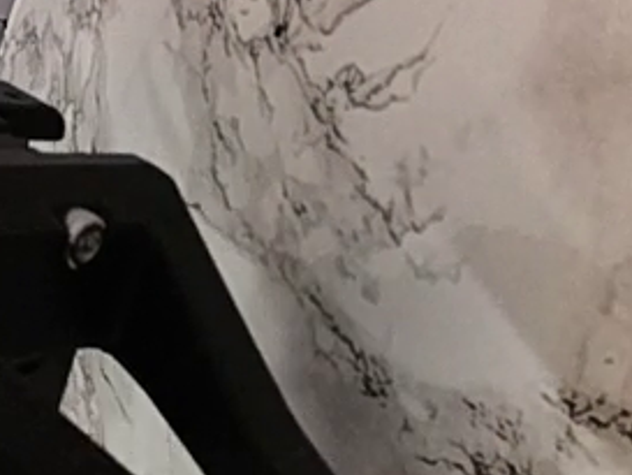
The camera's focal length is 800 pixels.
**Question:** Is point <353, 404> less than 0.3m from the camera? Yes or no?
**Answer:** yes

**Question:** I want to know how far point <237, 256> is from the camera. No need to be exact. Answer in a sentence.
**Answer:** The photo places point <237, 256> at a depth of 0.19m.

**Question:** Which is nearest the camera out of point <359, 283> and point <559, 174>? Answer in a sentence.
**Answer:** Comparing point <359, 283> and point <559, 174>, the smaller distance from the camera belongs to point <559, 174>.

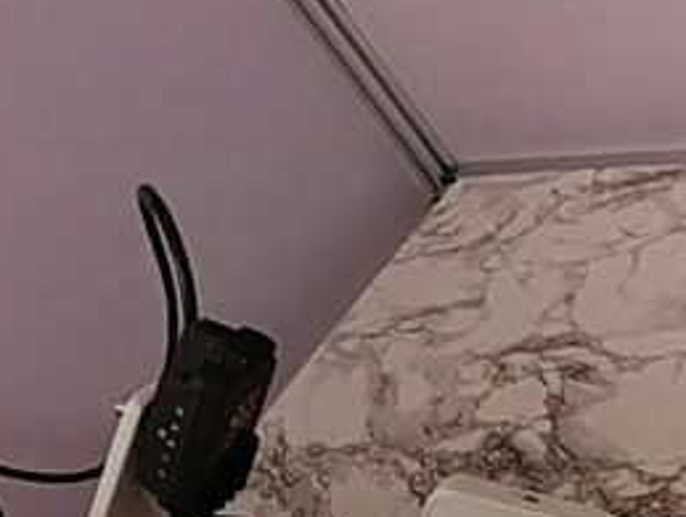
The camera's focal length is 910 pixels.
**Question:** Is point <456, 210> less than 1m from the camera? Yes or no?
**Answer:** yes

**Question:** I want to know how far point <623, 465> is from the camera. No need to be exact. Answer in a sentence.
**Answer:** The photo places point <623, 465> at a depth of 0.48m.

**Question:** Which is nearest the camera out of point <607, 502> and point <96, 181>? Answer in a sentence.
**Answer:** Comparing point <607, 502> and point <96, 181>, the smaller distance from the camera belongs to point <607, 502>.

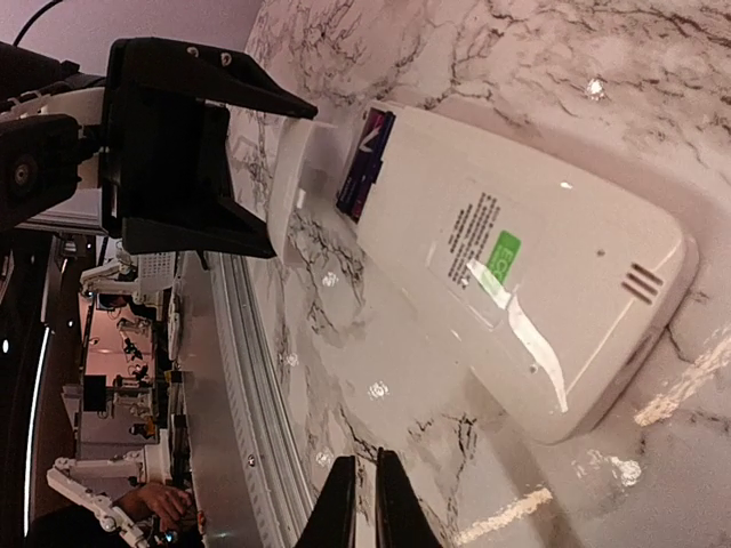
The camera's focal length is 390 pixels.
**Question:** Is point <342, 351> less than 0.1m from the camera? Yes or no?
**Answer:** no

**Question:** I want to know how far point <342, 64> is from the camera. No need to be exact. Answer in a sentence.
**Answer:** The photo places point <342, 64> at a depth of 0.21m.

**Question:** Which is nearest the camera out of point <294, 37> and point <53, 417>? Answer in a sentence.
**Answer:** Comparing point <294, 37> and point <53, 417>, the smaller distance from the camera belongs to point <294, 37>.

